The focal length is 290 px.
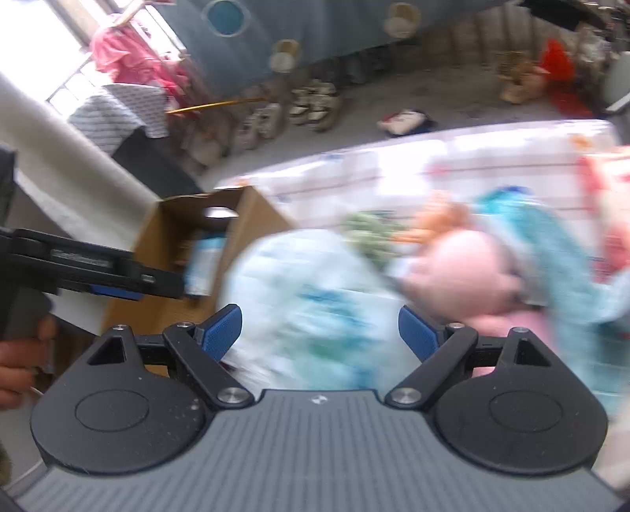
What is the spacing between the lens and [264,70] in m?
1.40

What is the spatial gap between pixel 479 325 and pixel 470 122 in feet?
3.15

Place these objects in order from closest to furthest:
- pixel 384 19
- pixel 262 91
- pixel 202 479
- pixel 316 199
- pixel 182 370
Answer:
pixel 202 479 → pixel 182 370 → pixel 316 199 → pixel 384 19 → pixel 262 91

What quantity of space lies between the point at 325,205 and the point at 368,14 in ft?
3.73

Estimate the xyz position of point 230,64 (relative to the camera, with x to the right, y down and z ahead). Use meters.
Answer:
(-0.499, -1.013, 1.384)

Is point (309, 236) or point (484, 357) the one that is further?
point (309, 236)

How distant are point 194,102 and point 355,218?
193.6 cm

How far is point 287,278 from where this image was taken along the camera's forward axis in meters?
0.28

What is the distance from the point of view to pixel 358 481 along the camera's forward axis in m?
0.04

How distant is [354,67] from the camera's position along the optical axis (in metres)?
1.25

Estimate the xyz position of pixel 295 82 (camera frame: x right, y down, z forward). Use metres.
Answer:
(-0.129, -0.877, 1.425)

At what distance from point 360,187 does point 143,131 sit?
3.835ft

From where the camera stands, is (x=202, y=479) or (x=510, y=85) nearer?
(x=202, y=479)

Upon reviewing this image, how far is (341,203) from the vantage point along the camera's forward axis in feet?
1.46

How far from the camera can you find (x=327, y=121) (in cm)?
124.5

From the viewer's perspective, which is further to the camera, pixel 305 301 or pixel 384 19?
pixel 384 19

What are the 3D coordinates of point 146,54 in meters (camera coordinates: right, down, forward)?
(-1.166, -1.278, 1.421)

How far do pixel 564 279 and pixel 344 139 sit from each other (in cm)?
107.2

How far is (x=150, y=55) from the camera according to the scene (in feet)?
4.74

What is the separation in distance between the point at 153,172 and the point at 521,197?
52.85 inches

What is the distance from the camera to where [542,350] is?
0.07 metres

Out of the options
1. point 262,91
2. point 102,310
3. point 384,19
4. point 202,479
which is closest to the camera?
point 202,479

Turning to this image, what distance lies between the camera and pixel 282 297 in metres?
0.27
